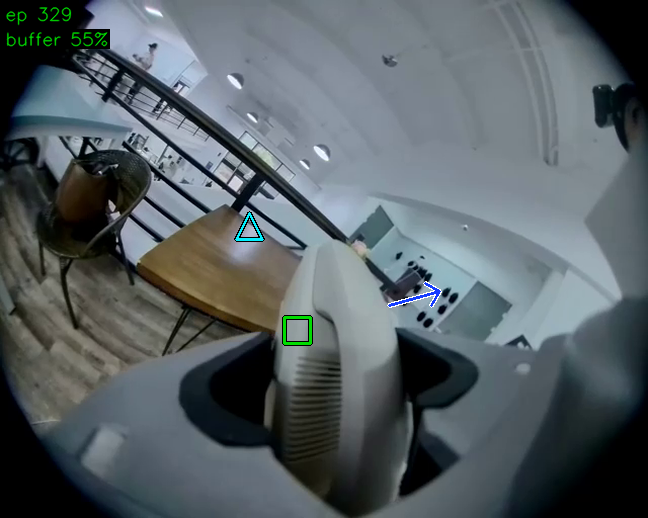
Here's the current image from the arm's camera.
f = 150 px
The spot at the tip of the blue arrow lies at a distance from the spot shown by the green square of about 473 cm.
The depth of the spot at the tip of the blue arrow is 360 cm.
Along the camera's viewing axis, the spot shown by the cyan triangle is 95 cm out.
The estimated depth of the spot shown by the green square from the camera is 9 cm.
